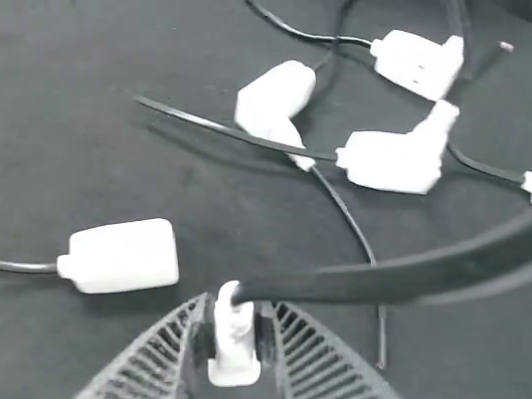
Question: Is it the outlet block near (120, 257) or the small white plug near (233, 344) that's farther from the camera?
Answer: outlet block

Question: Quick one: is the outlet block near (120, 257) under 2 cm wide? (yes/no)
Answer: no

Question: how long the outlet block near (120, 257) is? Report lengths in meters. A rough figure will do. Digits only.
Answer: 0.06

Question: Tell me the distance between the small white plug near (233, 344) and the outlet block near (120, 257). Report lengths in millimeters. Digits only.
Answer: 109

